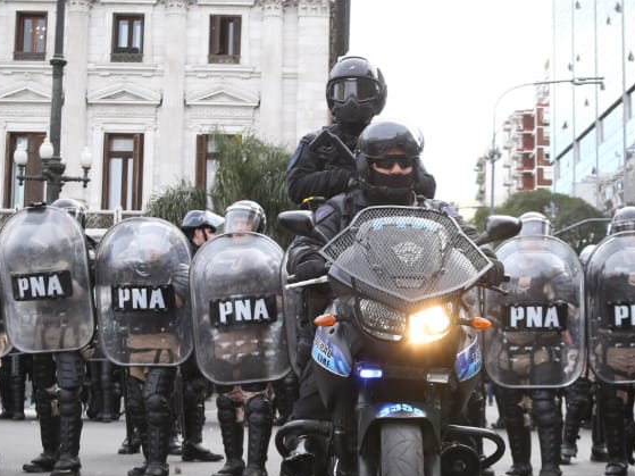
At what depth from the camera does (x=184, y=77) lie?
45.8 metres

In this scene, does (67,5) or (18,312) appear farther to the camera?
(67,5)

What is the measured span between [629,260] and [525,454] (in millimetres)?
1671

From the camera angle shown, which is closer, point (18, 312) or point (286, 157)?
point (18, 312)

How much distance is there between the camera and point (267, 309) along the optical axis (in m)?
7.53

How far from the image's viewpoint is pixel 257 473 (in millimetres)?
7267

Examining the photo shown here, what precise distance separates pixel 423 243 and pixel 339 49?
67.0 meters

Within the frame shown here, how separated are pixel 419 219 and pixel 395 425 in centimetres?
78

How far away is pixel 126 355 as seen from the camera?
8003 millimetres

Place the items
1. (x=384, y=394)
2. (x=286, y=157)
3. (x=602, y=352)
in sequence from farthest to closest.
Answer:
(x=286, y=157)
(x=602, y=352)
(x=384, y=394)

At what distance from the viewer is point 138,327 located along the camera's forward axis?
796 centimetres

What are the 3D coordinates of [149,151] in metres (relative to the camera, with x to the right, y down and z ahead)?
(-7.14, -3.68, 45.56)

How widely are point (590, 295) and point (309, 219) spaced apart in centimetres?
403

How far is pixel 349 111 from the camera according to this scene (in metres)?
5.45

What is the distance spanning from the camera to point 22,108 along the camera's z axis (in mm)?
45987

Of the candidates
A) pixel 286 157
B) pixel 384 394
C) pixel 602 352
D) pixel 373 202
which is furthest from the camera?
pixel 286 157

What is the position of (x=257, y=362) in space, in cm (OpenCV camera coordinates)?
(-43, 92, 751)

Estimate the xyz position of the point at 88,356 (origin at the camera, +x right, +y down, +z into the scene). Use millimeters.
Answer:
(-1957, 1033, 9053)

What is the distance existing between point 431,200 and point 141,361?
13.2 ft

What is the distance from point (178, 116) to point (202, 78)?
1.98m

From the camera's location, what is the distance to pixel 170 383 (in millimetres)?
7930

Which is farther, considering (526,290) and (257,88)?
(257,88)

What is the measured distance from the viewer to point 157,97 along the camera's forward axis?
45.6 metres
